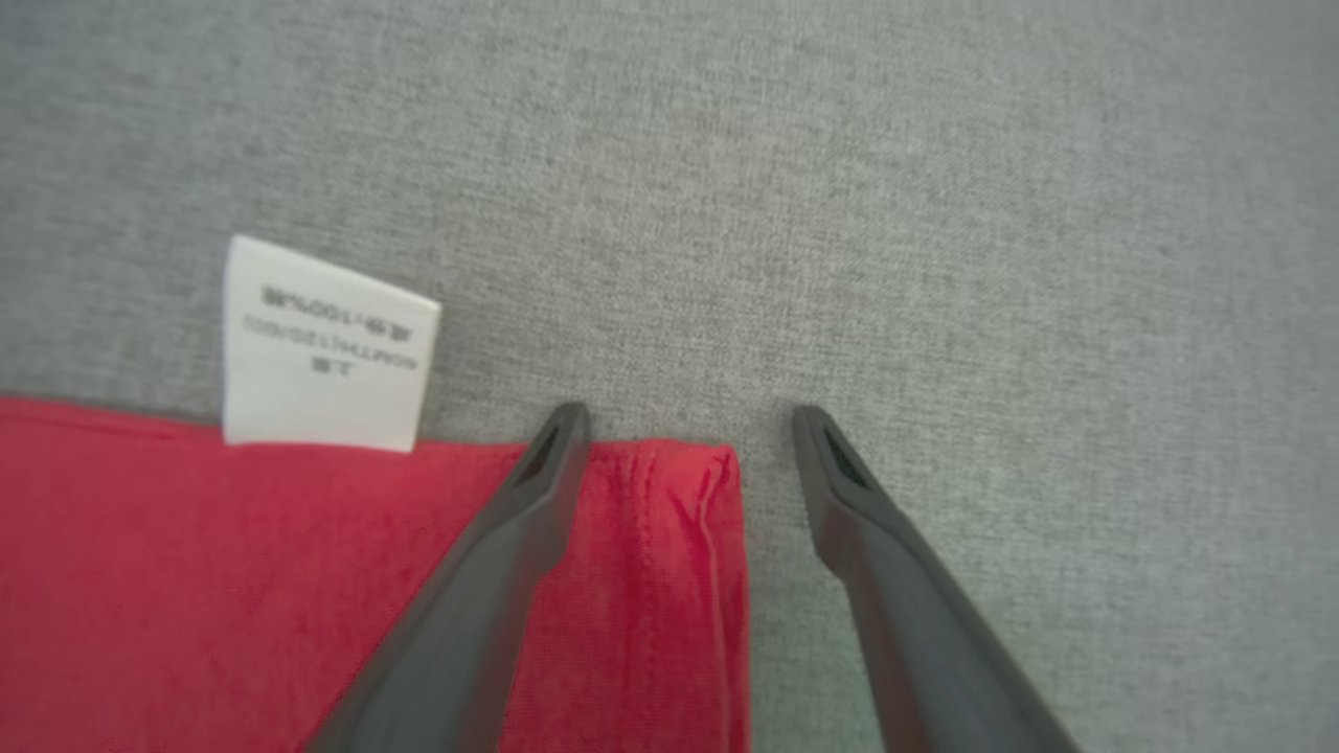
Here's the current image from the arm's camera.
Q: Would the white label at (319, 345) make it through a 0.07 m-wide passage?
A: Yes
